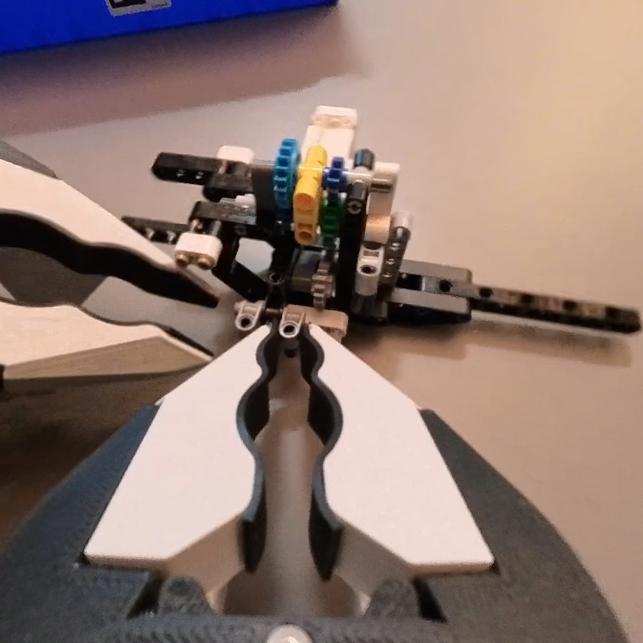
(1) Does the surface at (x=232, y=598) lie farther from the camera than the surface at (x=465, y=10)?
Solution: no
(2) Judging by depth only, is the surface at (x=244, y=303) nearer to the viewer than the surface at (x=134, y=37)?
Solution: yes
(3) How far apart are the surface at (x=416, y=208) and the surface at (x=244, y=303) in real space, point to point?
Solution: 4.3 in
(4) which one is more distant the surface at (x=416, y=208) or the surface at (x=424, y=617)
Solution: the surface at (x=416, y=208)
(5) Guess how far the surface at (x=213, y=295) is from the lens.
Solution: 6.2 in
